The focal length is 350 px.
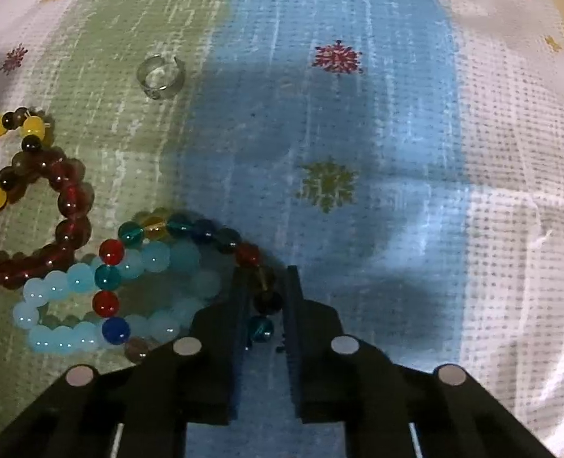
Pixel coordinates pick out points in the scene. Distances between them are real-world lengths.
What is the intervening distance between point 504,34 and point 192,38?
0.18 m

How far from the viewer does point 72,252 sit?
12.0 centimetres

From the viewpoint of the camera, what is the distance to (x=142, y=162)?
0.425ft

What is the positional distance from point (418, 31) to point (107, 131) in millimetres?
158

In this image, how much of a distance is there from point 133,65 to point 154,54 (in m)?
0.01

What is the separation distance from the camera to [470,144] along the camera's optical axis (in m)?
0.13

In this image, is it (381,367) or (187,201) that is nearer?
(381,367)

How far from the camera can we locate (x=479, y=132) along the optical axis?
0.13 metres

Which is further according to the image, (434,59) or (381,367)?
(434,59)

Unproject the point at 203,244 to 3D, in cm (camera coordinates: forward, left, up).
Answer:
(12.2, 2.8, -0.6)

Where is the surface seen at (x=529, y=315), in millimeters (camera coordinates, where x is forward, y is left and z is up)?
(115, -103, -38)

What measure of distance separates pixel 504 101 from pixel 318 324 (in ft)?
0.46

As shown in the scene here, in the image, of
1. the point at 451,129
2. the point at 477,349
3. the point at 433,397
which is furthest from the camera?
the point at 451,129

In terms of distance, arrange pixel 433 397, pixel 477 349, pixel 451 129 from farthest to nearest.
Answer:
pixel 451 129 → pixel 477 349 → pixel 433 397

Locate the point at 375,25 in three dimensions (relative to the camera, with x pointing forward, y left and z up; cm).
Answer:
(14.7, -4.8, 9.9)

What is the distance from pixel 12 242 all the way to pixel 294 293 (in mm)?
125

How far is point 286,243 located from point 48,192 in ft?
0.34

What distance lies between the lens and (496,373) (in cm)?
11.0

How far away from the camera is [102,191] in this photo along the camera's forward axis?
0.13 m

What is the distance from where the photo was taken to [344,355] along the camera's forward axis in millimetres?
77

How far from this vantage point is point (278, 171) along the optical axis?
12.9cm

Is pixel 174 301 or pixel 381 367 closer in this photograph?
pixel 381 367

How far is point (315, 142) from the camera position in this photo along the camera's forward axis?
0.431 feet
